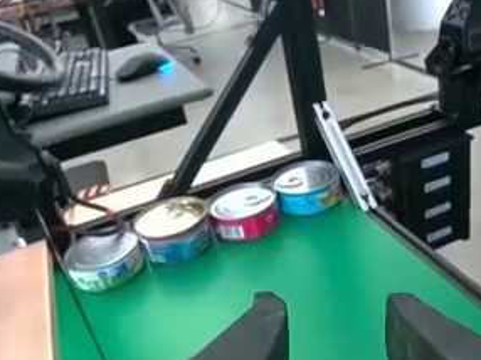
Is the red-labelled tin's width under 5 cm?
No
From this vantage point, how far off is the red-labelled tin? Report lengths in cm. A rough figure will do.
Approx. 63 cm
